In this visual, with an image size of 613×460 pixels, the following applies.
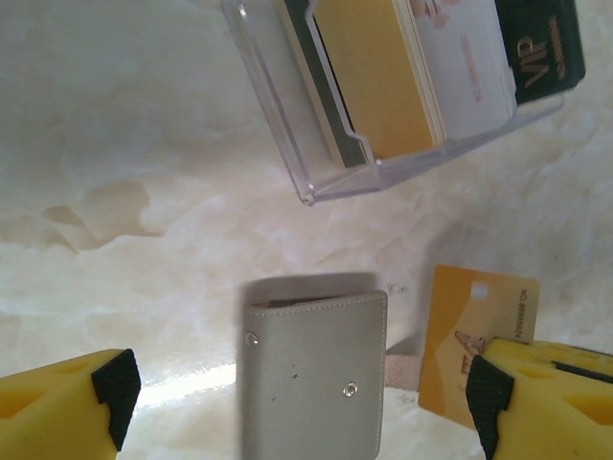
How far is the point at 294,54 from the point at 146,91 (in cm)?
7.3

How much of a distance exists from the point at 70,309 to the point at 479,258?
239mm

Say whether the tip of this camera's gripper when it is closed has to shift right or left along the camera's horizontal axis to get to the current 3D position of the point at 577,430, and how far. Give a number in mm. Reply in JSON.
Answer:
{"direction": "right", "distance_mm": 43}

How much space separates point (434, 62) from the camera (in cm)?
15.8

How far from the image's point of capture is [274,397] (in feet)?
0.61

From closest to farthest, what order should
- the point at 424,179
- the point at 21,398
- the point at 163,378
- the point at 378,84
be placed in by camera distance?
the point at 21,398 → the point at 378,84 → the point at 163,378 → the point at 424,179

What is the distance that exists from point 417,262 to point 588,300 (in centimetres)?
19.0

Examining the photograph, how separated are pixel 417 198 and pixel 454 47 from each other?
0.303ft

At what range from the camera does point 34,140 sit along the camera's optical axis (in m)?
0.15

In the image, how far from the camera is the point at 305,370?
7.54 inches

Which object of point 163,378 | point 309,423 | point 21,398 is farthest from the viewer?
point 309,423

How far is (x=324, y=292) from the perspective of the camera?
0.21 meters

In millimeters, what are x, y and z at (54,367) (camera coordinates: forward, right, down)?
(79, -52, 29)

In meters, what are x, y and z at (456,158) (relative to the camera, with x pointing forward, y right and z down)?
(0.235, 0.098, -0.047)

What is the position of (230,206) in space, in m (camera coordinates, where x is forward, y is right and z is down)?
(0.182, -0.034, -0.013)

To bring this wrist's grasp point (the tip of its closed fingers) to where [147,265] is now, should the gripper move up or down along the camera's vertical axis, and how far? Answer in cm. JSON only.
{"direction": "up", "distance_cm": 1.9}

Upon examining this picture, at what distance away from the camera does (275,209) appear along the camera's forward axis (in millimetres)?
191

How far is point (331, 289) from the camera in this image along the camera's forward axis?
210mm

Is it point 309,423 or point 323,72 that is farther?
point 309,423

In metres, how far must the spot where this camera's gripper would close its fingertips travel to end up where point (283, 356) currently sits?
0.09

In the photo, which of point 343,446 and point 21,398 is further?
point 343,446

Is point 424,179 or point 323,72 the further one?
point 424,179

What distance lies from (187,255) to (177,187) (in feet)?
0.10

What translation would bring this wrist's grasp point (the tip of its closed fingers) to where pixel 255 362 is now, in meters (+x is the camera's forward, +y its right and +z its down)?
(0.089, -0.023, 0.028)

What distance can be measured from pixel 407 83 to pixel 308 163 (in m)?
0.07

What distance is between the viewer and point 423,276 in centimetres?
23.6

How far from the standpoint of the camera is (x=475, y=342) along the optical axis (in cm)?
20.3
